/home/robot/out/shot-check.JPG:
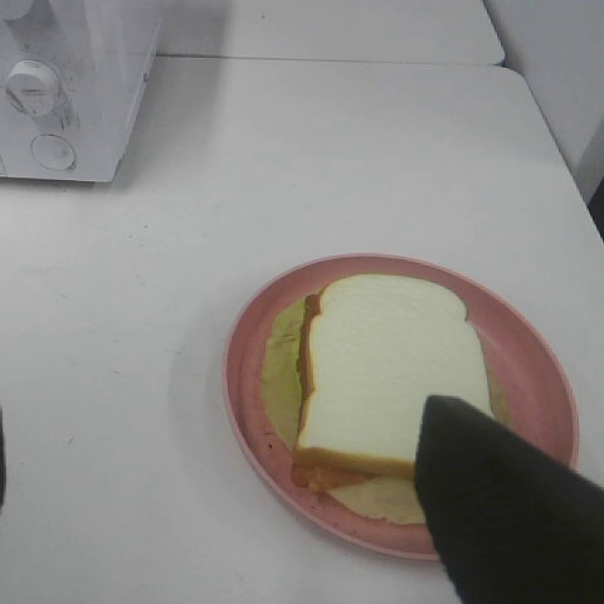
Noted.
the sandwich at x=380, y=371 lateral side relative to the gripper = right
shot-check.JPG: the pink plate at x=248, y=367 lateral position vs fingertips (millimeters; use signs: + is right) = 30
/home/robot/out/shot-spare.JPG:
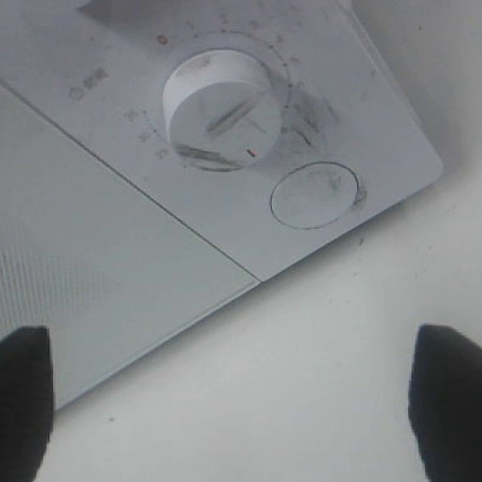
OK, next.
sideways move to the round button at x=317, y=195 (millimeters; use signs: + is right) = 36
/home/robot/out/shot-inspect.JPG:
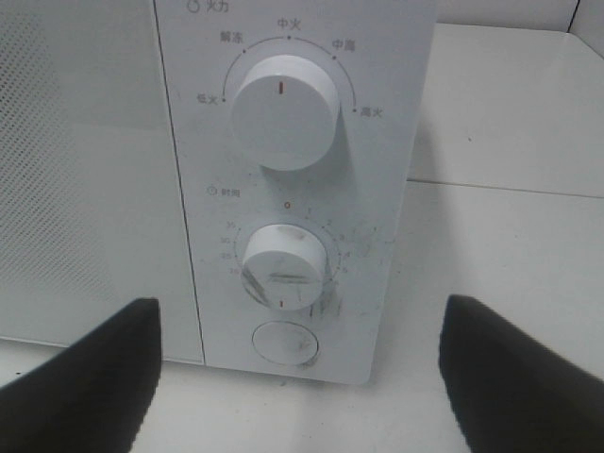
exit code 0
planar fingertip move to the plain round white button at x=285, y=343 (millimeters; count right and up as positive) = (-6, -83)
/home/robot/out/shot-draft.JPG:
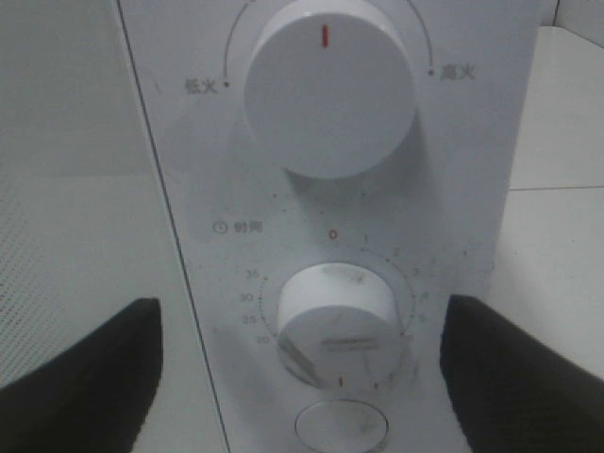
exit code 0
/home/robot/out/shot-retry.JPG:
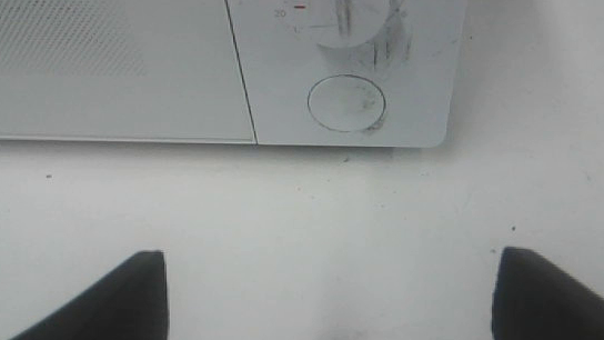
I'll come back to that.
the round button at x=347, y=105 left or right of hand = right
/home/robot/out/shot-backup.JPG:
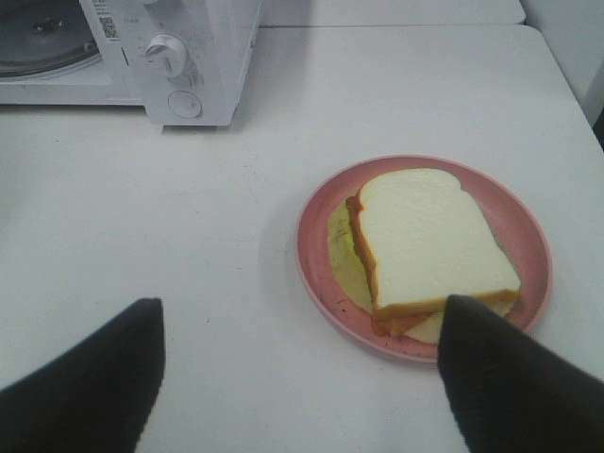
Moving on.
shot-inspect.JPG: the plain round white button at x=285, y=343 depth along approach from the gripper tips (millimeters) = 106
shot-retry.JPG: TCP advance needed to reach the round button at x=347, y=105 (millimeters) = 142
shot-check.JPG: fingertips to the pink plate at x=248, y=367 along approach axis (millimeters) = 263
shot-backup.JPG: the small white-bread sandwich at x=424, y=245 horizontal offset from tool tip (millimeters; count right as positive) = 101
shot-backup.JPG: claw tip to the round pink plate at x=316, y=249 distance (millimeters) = 301
